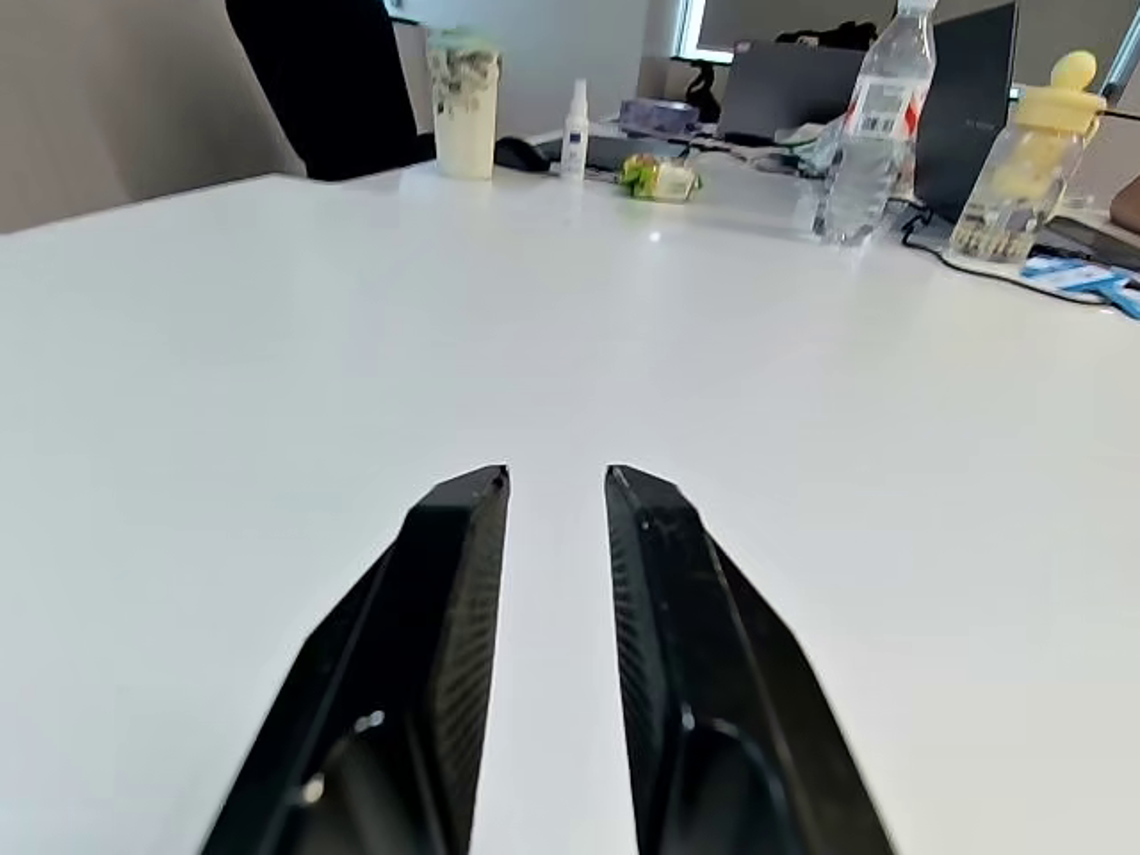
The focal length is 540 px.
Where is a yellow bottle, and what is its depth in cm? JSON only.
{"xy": [1023, 154], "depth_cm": 51.5}
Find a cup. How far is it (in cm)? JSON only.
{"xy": [465, 107], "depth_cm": 60.0}
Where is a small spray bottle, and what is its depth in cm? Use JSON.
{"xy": [576, 127], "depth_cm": 68.2}
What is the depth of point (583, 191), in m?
0.678
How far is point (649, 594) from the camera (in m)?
0.062
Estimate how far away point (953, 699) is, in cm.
14.8
